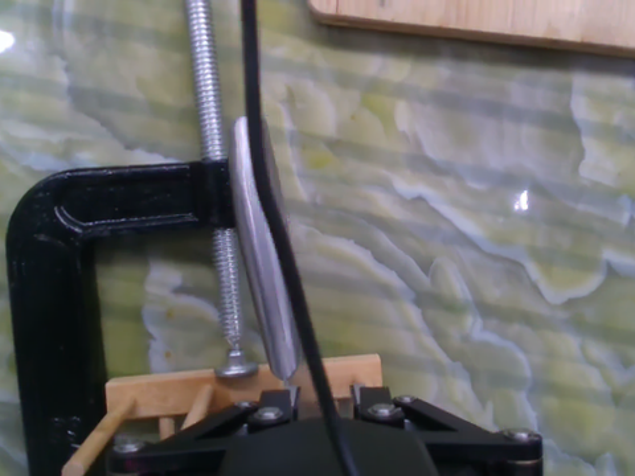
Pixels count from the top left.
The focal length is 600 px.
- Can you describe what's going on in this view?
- A black C-clamp with a threaded metal screw is set against a light wooden piece with pegs, on a green and white marbled surface. A silvery elongated object and a dark cable run down the middle towards the black gripper at the bottom. Part of a flat wooden board shows at the top right.
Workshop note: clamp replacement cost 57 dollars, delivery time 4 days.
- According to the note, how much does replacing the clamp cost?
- Replacing the clamp costs 57 dollars.
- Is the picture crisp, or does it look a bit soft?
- A bit soft and blurry
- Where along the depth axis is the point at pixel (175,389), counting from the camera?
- approximately 342 millimeters
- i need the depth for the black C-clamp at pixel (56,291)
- approximately 336 millimeters
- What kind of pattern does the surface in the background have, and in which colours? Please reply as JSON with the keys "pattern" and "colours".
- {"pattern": "marbled", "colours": ["green", "white"]}
